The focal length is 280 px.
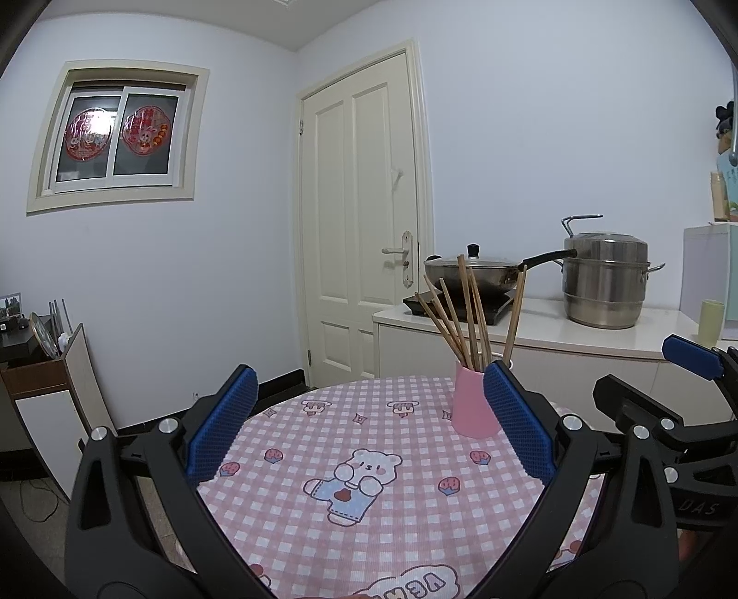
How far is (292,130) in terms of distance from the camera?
5.503 ft

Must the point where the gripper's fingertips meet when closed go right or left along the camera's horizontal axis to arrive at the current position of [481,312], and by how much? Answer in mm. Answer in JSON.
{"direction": "right", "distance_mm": 134}

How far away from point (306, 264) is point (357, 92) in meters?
1.085

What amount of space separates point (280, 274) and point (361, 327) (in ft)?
2.088

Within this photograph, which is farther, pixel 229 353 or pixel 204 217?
pixel 229 353

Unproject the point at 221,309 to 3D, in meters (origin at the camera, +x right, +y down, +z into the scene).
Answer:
(-0.847, 0.143, 1.450)

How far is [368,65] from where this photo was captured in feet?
4.118

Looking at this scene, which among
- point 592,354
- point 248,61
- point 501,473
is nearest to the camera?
point 501,473

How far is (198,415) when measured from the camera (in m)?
0.069

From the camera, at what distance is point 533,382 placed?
1.779ft

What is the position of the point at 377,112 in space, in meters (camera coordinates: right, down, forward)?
(0.034, -0.883, 1.274)

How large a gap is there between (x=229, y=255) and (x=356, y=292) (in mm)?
756

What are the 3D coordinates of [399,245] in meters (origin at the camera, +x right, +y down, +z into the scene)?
(0.128, -0.180, 1.304)

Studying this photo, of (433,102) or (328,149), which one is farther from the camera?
(328,149)

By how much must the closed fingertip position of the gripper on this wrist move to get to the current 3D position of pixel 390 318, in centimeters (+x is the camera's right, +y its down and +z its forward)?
(5.4, 5.8, 64.5)

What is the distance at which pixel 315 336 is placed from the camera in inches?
70.25

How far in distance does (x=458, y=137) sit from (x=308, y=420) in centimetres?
115.3

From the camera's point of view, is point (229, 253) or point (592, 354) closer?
point (592, 354)

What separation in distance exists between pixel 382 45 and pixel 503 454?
179.8cm

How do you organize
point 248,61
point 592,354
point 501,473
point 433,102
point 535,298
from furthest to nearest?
point 248,61, point 433,102, point 535,298, point 592,354, point 501,473

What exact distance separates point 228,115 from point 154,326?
50.20 inches

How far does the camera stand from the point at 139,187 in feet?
3.397

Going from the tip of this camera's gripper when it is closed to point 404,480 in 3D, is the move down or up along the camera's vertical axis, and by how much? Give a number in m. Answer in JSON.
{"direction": "down", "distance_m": 0.197}

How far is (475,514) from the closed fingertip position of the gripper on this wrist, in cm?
24.4

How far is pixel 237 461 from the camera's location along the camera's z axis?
29.2 cm

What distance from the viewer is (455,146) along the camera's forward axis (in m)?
1.067

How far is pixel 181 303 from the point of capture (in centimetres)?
126.8
